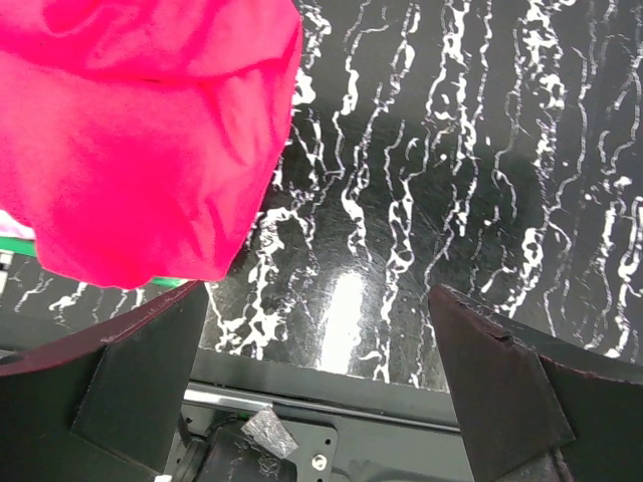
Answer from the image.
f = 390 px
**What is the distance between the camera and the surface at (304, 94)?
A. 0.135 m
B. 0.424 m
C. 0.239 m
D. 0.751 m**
B. 0.424 m

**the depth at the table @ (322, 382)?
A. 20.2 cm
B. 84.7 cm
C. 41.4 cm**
C. 41.4 cm

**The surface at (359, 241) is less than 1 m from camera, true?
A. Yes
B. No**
A. Yes

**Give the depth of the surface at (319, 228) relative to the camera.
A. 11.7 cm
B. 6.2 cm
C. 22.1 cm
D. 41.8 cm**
D. 41.8 cm

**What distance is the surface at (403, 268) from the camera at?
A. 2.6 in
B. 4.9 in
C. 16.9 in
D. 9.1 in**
C. 16.9 in

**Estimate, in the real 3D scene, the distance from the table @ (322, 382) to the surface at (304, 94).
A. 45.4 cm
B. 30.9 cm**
B. 30.9 cm

